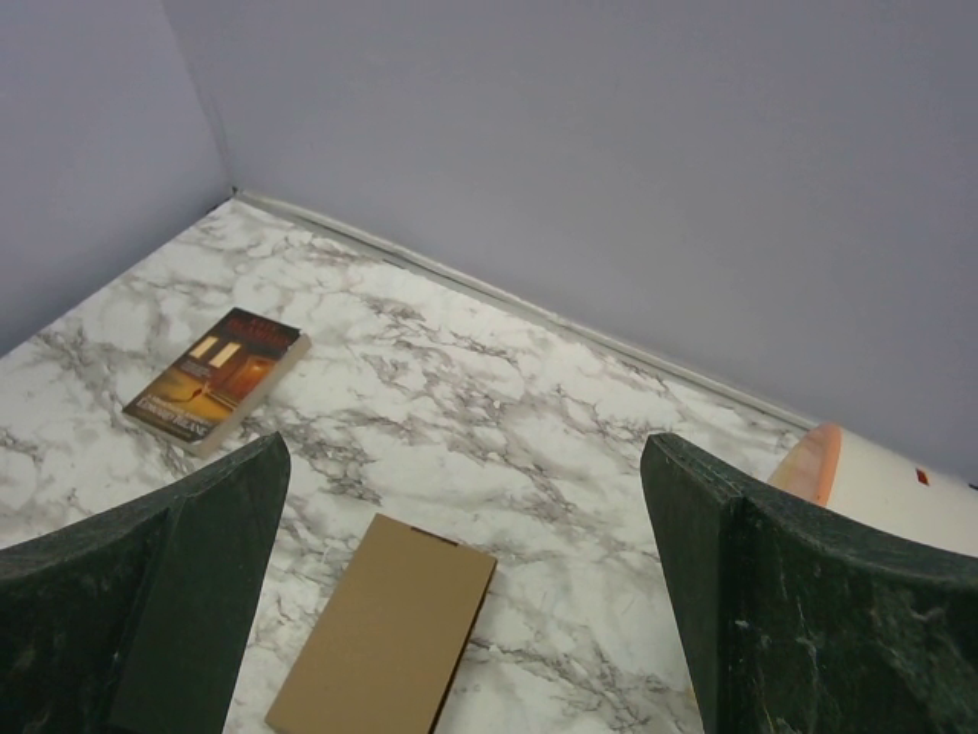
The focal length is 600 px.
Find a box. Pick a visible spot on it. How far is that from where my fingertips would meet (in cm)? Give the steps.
Where the fingertips would meet: pixel (464, 444), depth ≈ 14.9 cm
Box: pixel (375, 665), depth ≈ 51.7 cm
Forward = object depth - fingertip depth = 51.7 - 14.9 = 36.8 cm
Right of the fingertips ≈ -9.4 cm
Down from the fingertips ≈ 23.7 cm
Total distance = √(forward² + right² + down²) = √(36.8² + (-9.4)² + 23.7²) = 44.8 cm
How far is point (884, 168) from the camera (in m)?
0.516
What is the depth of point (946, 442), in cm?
66.4
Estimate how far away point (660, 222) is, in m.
0.662
